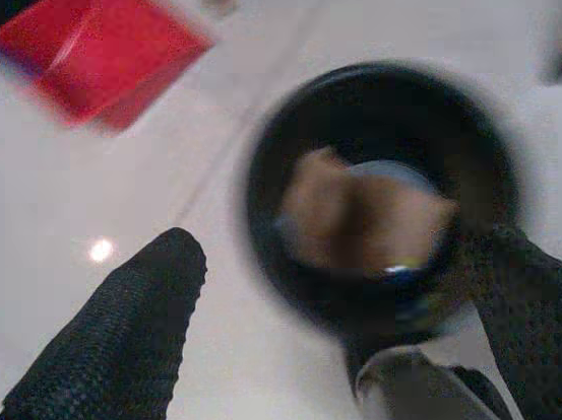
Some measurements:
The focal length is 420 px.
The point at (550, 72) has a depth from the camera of 0.551 metres.
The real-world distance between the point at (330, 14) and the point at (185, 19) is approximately 0.239 metres.
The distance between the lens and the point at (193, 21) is 0.690 metres.
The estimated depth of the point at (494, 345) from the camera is 0.087 metres.
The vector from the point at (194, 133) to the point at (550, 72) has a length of 0.528 metres.
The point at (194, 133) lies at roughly 0.677 metres from the camera.
